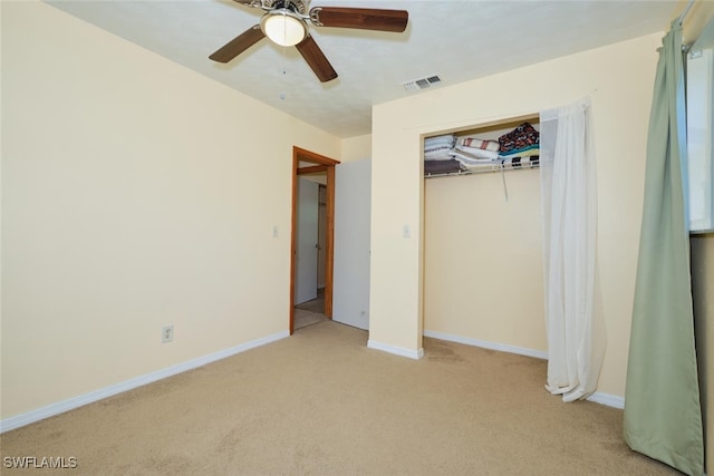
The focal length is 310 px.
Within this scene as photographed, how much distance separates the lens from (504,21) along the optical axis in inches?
74.4

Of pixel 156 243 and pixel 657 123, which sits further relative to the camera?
pixel 156 243

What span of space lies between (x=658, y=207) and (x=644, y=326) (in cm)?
62

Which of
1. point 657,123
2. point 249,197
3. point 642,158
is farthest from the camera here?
point 249,197

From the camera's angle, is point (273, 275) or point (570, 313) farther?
point (273, 275)

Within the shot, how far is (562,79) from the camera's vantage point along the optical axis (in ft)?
7.42

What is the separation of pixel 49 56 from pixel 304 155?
7.18 ft

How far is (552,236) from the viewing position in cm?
221

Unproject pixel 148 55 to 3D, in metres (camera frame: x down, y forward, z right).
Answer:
(-1.34, 2.27, -1.53)

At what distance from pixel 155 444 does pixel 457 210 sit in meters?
3.09

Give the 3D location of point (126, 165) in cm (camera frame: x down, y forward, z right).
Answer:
(-51, 218, -162)

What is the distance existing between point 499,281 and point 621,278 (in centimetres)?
113

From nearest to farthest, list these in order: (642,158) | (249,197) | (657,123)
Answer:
(657,123) < (642,158) < (249,197)

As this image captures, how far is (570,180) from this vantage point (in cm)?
214

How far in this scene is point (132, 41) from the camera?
216 cm

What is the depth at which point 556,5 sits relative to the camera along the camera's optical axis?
5.75 feet

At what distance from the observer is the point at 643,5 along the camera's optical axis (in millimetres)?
1734

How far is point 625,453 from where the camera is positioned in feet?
5.27

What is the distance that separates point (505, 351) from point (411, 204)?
1.73 metres

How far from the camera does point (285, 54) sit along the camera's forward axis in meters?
2.24

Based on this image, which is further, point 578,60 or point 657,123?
point 578,60

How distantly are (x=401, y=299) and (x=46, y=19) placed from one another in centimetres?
314

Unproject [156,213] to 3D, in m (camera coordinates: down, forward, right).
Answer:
(-0.19, 2.34, -1.52)
